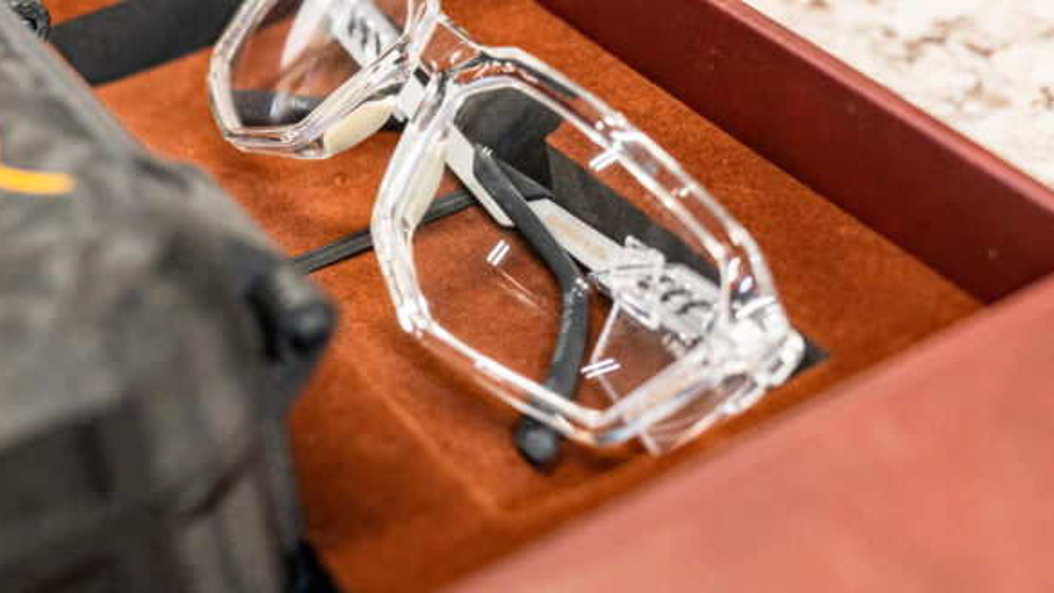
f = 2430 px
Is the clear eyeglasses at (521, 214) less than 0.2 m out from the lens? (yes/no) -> no
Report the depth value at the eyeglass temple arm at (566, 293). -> 41.2 cm
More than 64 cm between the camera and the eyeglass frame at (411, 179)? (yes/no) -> no
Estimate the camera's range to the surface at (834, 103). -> 40.2 cm
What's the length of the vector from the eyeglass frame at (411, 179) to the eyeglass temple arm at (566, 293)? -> 3.4 cm
